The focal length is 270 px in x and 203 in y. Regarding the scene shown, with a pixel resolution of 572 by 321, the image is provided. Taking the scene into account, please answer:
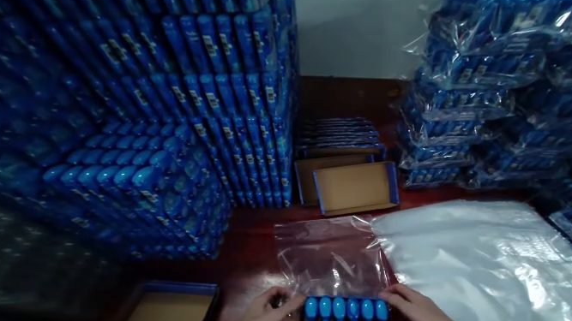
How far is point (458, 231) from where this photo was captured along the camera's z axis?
472 mm

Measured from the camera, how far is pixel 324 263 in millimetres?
448

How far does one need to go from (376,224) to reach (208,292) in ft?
1.146

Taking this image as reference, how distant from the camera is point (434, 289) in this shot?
38.1 cm

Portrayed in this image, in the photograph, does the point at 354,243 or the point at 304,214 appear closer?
the point at 354,243

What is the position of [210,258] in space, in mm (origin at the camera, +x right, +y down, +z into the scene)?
(-138, 238, 477)

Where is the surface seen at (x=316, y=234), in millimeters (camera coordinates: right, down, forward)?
(62, 198, 517)

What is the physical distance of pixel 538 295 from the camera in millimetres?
338

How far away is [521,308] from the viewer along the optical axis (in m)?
0.325

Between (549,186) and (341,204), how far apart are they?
1.585ft

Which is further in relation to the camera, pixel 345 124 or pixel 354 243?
pixel 345 124

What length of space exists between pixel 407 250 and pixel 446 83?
385mm

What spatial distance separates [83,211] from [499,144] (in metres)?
0.739

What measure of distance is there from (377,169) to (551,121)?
1.028ft

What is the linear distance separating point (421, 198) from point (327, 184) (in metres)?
0.237

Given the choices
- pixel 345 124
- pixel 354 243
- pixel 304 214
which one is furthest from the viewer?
pixel 345 124

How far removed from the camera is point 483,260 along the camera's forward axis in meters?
0.411

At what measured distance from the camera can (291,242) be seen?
1.652 ft

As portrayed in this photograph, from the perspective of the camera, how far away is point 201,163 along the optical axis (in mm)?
453

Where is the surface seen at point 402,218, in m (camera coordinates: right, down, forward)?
(0.244, 0.157, 0.518)

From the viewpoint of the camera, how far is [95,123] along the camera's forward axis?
0.449 meters

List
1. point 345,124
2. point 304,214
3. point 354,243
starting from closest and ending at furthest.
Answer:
point 354,243 < point 304,214 < point 345,124
